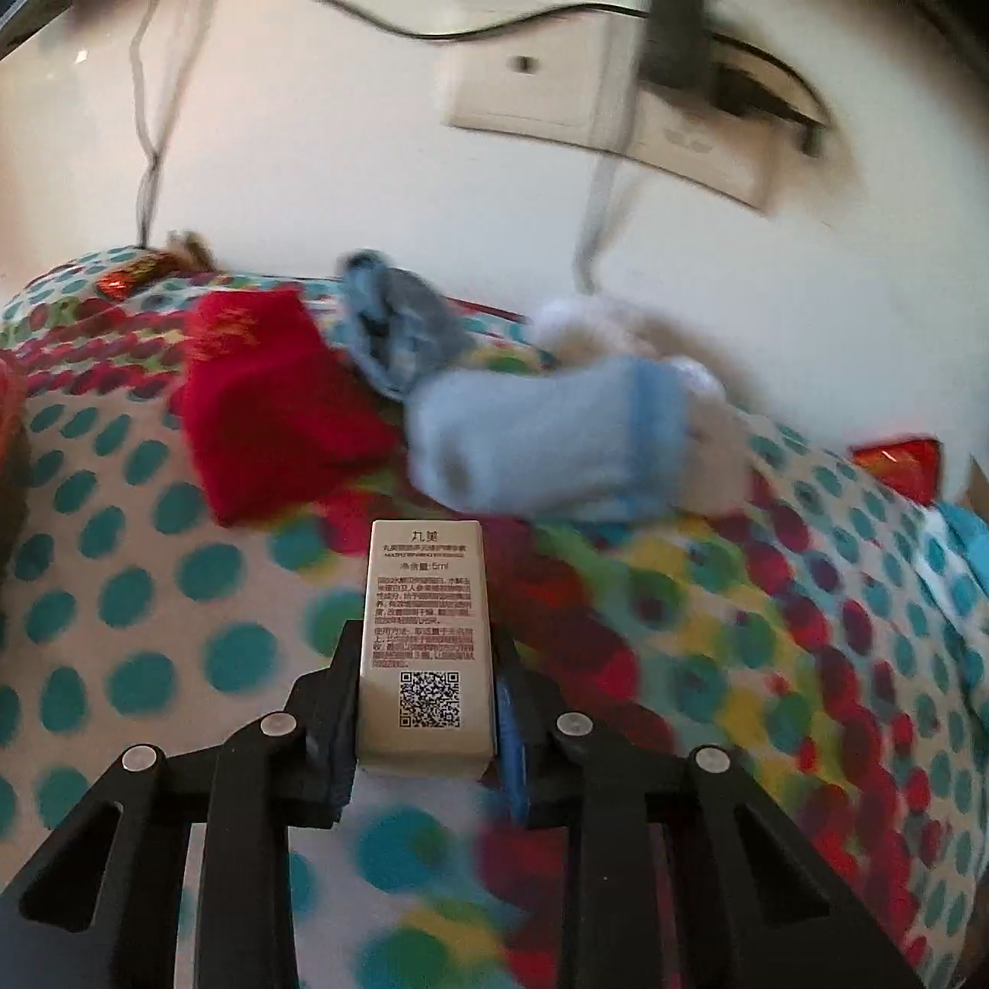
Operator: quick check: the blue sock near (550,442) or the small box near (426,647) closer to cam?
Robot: small box
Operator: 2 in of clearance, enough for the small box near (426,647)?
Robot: Yep
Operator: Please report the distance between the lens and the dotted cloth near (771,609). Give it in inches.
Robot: 5.6
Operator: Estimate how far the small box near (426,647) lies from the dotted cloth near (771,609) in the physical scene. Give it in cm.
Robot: 14.1
